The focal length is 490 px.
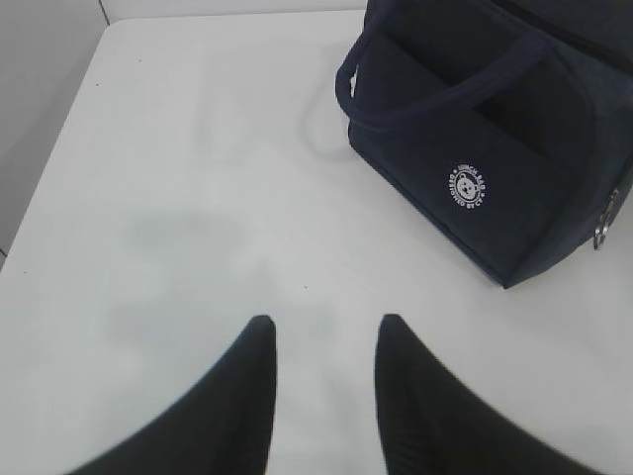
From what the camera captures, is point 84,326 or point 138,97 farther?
point 138,97

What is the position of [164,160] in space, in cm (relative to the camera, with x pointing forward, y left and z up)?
(50.2, 15.6, 6.2)

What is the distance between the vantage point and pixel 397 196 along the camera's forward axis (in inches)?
18.23

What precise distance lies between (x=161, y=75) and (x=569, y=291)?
494 mm

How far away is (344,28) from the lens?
25.18 inches

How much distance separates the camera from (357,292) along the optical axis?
0.401 m

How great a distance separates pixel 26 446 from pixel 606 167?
1.378ft

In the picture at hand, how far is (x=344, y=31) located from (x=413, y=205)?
302 millimetres

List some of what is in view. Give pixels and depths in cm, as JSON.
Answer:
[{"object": "lunch bag", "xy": [495, 148], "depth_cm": 33.2}]

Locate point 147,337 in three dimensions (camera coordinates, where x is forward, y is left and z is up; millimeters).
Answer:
(382, 132, -91)

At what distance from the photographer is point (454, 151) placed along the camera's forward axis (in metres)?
0.363

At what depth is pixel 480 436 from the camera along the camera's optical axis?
70 millimetres

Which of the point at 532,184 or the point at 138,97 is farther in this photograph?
the point at 138,97

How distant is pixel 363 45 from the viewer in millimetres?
357

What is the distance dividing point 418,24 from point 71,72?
0.492 meters

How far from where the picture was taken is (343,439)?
33.2 cm

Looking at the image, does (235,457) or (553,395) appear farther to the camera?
(553,395)

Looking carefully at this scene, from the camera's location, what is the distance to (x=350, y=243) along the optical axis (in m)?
0.431
